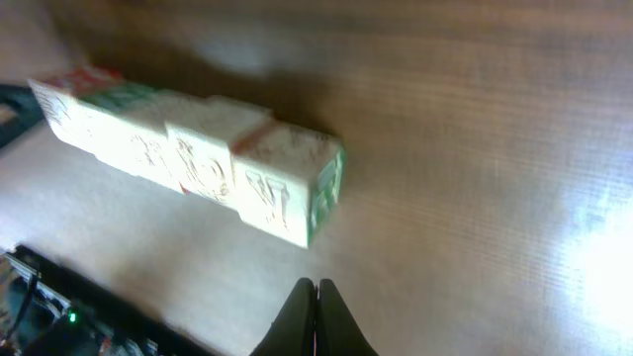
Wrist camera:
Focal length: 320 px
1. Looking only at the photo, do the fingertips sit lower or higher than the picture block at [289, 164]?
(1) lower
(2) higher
(1)
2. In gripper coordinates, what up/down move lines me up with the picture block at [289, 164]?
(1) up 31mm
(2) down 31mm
(1)
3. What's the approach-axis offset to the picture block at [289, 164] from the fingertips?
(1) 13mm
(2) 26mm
(2)
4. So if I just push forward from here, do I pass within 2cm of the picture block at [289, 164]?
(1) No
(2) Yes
(1)
